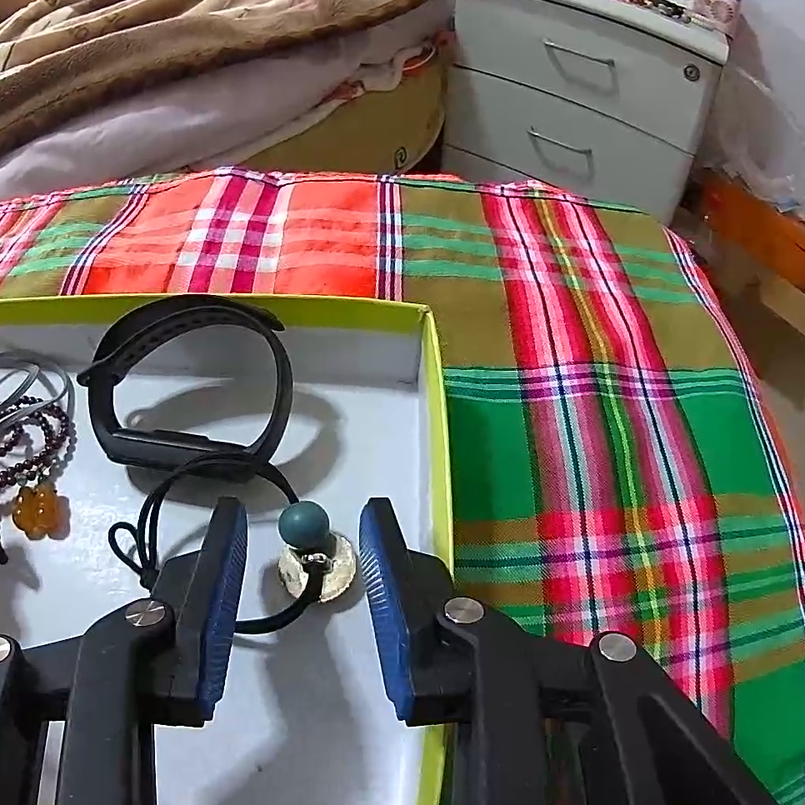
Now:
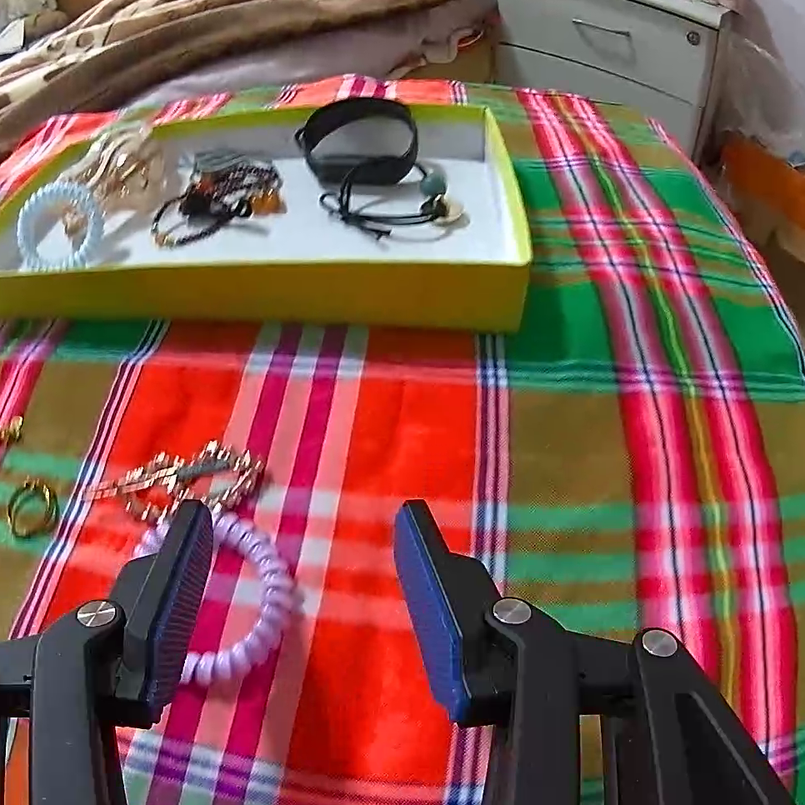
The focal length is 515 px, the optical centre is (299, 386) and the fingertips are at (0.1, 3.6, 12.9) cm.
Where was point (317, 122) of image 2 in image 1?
[134, 328]
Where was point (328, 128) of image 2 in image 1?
[152, 341]
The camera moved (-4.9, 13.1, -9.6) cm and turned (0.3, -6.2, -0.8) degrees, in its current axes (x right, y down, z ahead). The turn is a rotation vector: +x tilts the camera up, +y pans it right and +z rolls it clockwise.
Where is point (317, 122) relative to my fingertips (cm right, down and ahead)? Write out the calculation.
Match in image 1: (134, 328)
Lens distortion: too large to triangulate
Estimated depth ≈ 25.3 cm
Right of the camera ≈ 1.0 cm
Down from the camera ≈ -14.4 cm
Offset = (right, down, depth) - fingertips = (1.0, -14.4, 25.3) - (0.1, 3.6, 12.9) = (0.9, -18.0, 12.4) cm
If I closed now, would that point be between the fingertips? no
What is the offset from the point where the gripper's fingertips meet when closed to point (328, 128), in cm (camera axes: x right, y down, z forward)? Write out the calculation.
Match in image 1: (152, 341)
Lens distortion: too large to triangulate
Estimated depth ≈ 25.9 cm
Right of the camera ≈ 1.6 cm
Down from the camera ≈ -14.3 cm
Offset = (right, down, depth) - fingertips = (1.6, -14.3, 25.9) - (0.1, 3.6, 12.9) = (1.5, -17.9, 13.0) cm
If I closed now, would that point be between the fingertips? no
